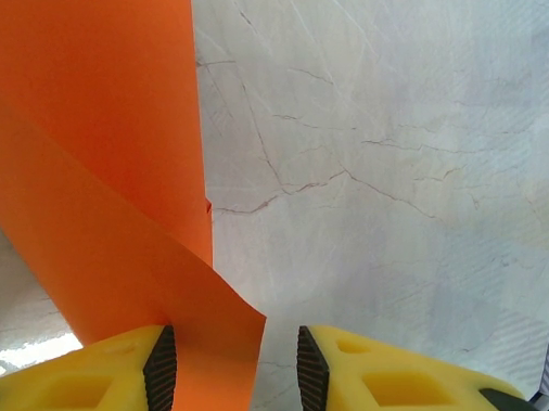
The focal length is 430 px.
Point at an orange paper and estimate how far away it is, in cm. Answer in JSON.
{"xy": [56, 92], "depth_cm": 9.5}
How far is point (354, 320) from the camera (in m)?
0.200
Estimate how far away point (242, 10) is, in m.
0.130
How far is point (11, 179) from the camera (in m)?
0.092
